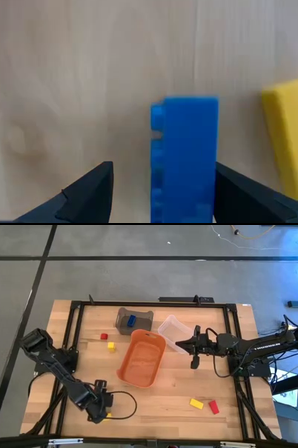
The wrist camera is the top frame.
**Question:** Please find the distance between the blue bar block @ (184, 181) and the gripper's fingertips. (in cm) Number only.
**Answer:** 2.1

